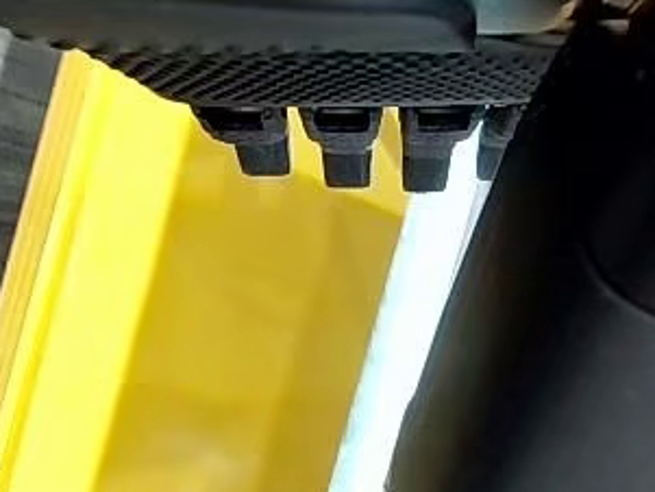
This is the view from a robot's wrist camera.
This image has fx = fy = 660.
the spot at pixel (x=3, y=231) distance to camera	687 mm
depth diff the spot at pixel (x=355, y=129) - the spot at pixel (x=238, y=99)	55 mm
camera depth of the spot at pixel (x=536, y=425)	62 mm
viewer distance to the spot at pixel (x=521, y=429)	63 mm
range to the spot at pixel (x=273, y=136)	176 mm
